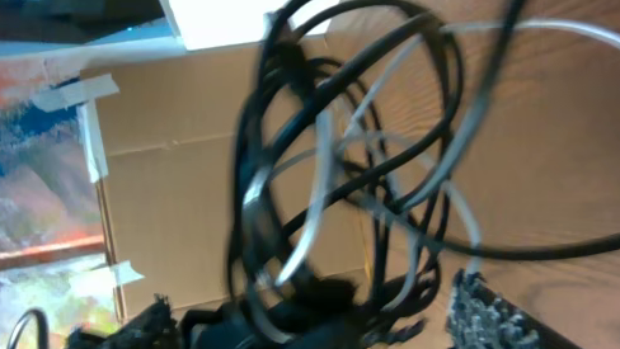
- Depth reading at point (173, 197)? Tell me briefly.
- About 96.7 cm from the camera.
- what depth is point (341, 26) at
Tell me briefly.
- About 90.5 cm from the camera.
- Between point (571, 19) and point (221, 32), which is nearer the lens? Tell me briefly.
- Going with point (571, 19).
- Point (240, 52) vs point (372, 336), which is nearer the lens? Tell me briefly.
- The closer one is point (372, 336).
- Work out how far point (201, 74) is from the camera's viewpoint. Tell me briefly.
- That's 100.7 cm.
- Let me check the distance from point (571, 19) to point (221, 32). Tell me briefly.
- About 78.9 cm apart.
